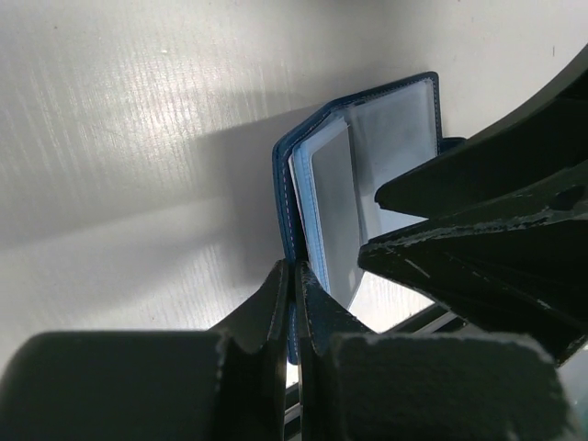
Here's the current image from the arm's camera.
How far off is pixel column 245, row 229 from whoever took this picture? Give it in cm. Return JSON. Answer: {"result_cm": 17.5}
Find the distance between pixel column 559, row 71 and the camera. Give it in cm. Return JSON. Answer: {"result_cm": 27.1}
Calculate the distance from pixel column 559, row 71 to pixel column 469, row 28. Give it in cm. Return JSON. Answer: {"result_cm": 11.7}
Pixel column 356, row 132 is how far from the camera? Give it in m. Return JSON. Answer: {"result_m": 0.184}
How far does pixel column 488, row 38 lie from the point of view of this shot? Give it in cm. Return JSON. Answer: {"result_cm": 22.3}
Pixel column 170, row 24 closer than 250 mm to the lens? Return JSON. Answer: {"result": true}
